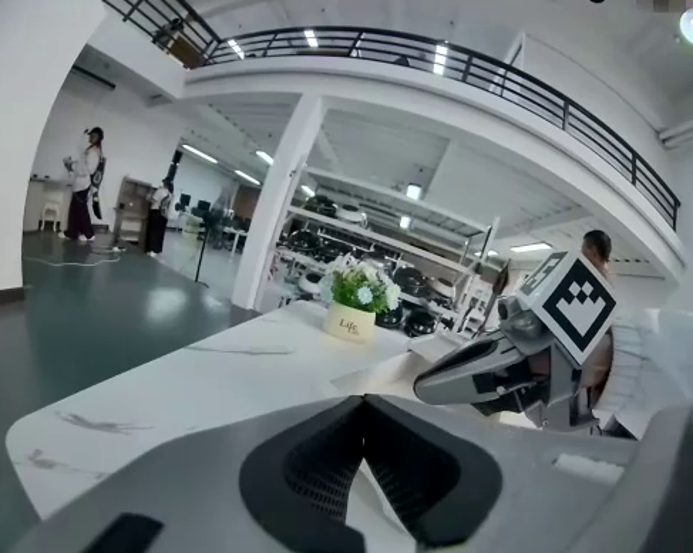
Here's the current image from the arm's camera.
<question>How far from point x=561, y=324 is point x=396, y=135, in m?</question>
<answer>Approximately 3.11m</answer>
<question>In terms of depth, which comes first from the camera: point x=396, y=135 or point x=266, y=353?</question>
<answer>Point x=266, y=353</answer>
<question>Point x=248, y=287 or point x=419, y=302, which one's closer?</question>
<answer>Point x=419, y=302</answer>
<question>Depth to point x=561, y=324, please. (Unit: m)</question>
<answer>Approximately 0.11m</answer>
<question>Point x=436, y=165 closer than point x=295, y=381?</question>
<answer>No</answer>
